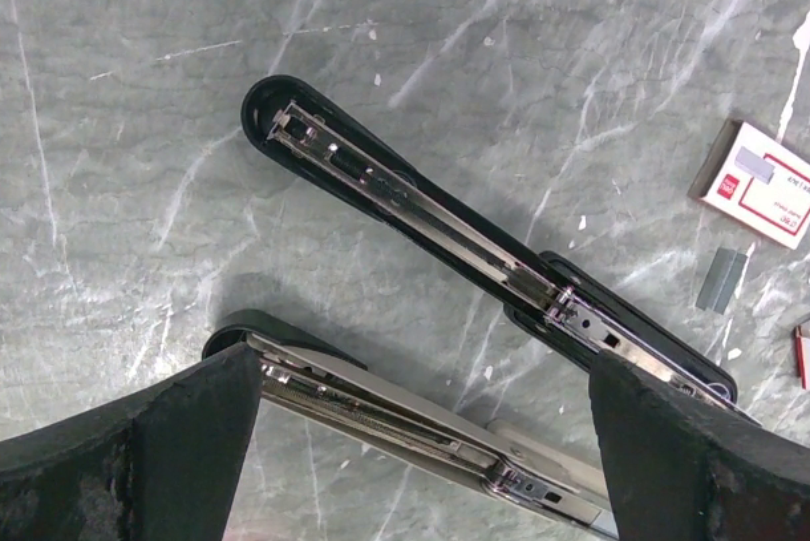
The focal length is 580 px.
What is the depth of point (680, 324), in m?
0.30
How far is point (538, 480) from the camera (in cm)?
27.1
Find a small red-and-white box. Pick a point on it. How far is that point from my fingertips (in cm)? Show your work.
Where the fingertips would meet: pixel (422, 354), depth ≈ 14.9 cm
Small red-and-white box: pixel (754, 182), depth ≈ 26.8 cm
Forward = object depth - fingertip depth = 26.8 - 14.9 = 11.9 cm
Right of the fingertips ≈ 15.1 cm
Down from the fingertips ≈ -6.6 cm
Distance = √(forward² + right² + down²) = √(11.9² + 15.1² + (-6.6)²) = 20.3 cm
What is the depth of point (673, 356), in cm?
27.7
